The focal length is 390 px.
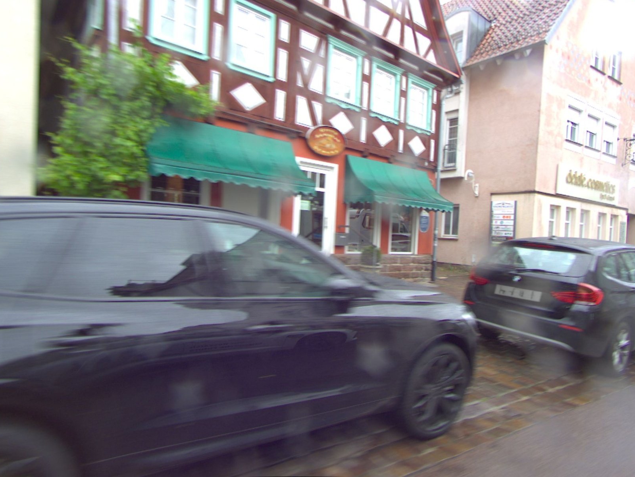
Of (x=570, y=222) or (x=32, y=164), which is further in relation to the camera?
(x=570, y=222)

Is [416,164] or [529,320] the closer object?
[529,320]

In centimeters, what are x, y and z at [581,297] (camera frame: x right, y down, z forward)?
(299, 65, 461)

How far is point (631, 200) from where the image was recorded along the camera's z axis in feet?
59.6

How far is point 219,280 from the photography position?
2.13 metres

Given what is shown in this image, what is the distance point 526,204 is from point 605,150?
644 cm

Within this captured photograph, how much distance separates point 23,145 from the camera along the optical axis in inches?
238

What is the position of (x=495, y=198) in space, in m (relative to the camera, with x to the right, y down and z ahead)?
(6.24, -1.37, 14.17)

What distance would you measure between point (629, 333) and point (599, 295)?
103cm

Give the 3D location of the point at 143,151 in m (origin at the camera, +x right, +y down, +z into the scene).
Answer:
(-2.82, -1.34, 6.17)

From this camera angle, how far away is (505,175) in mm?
13962

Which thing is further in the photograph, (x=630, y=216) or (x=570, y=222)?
(x=630, y=216)

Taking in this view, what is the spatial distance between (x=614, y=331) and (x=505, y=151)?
34.4ft

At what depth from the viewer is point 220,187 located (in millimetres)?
7537

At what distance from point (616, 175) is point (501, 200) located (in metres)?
7.23

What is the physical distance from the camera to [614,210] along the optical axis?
17.2m

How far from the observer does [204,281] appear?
7.04 ft

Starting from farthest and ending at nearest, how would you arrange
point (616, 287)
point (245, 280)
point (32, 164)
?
point (32, 164) > point (616, 287) > point (245, 280)

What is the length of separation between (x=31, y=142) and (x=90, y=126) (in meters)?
1.44

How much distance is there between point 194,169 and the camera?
20.1ft

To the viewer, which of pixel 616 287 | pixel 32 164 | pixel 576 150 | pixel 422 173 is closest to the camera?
pixel 616 287

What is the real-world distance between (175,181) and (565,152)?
13.6 m

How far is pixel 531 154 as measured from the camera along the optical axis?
1329 cm
